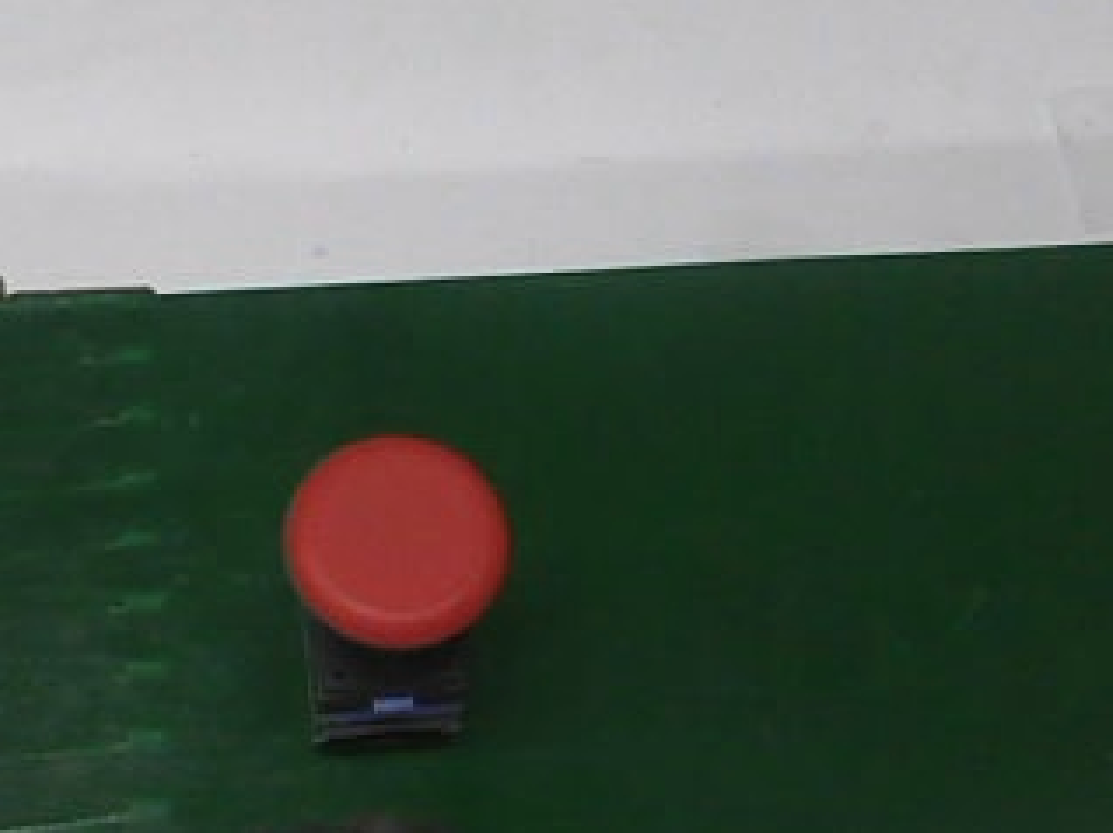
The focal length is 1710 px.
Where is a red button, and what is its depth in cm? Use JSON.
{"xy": [393, 533], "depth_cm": 29.9}
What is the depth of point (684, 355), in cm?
38.4
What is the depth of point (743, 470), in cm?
37.5
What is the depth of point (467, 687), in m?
0.35
